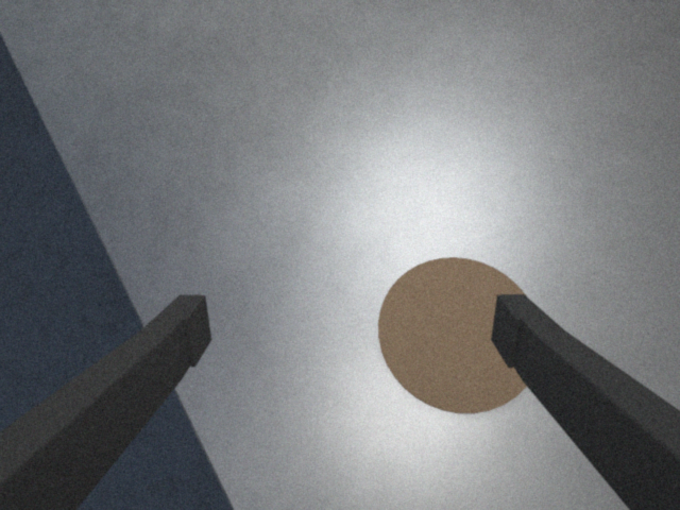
Which is closest to the camera between the point at (384,499) and the point at (342,64)? -> point at (384,499)
Which one is closer up, the point at (155,243) or the point at (439,452)? -> point at (439,452)
camera to the coaster seen at (448,335) distance pls
Use mm. Number only. -> 258
Range to the point at (589,238) in mm? Number only. -> 279
distance camera the point at (88,340)
Use mm. Number only. -> 1031
From the camera, how far is the point at (482,233) in mm? Number only. -> 291
